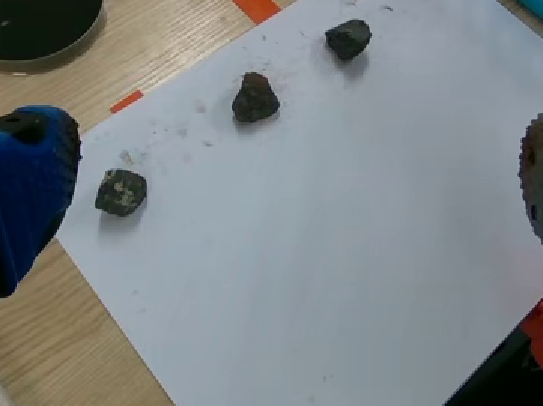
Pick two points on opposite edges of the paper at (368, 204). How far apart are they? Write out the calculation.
True size ≈ 21.1 cm
Edge pixels: (246, 34), (481, 362)
Size in the image = √((481 - 246)² + (362 - 34)²) = 403 px
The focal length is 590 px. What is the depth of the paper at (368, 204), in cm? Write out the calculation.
Distance = focal length × true size / size in the image = 590 × 21.1 / 403 = 30.9 cm
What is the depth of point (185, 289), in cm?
27.7
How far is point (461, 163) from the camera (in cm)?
31.9
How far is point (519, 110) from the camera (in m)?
0.34
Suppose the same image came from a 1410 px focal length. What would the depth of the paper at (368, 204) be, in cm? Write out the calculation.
Distance = focal length × true size / size in the image = 1410 × 21.1 / 403 = 73.8 cm
